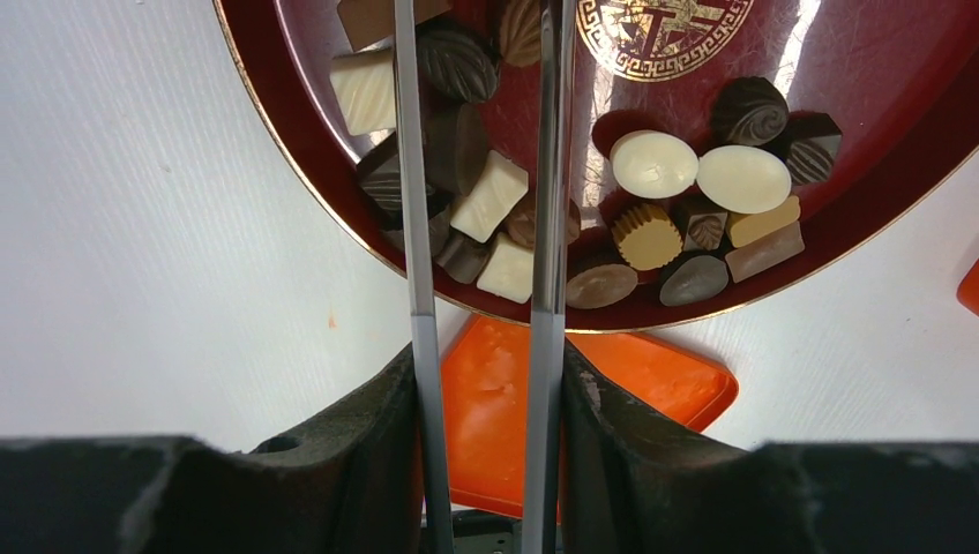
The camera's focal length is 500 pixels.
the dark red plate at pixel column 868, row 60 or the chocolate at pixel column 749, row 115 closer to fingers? the chocolate
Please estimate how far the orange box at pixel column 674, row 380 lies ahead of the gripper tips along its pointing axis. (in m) 0.066 meters
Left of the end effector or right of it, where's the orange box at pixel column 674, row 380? right
